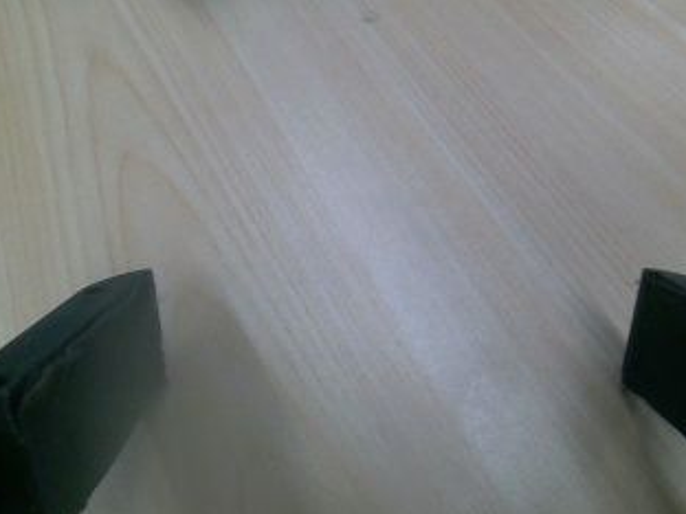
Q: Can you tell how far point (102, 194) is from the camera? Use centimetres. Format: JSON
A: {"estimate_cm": 11.9}
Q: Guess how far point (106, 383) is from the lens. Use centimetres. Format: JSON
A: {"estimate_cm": 6.9}
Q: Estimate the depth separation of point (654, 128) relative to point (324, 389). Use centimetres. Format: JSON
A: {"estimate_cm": 2.9}
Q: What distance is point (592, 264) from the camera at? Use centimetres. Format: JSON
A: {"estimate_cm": 10.7}
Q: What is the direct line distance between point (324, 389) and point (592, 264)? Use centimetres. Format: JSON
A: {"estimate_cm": 6.6}
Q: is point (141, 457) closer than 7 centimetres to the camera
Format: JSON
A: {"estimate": false}
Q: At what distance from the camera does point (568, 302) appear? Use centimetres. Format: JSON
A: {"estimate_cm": 10.3}
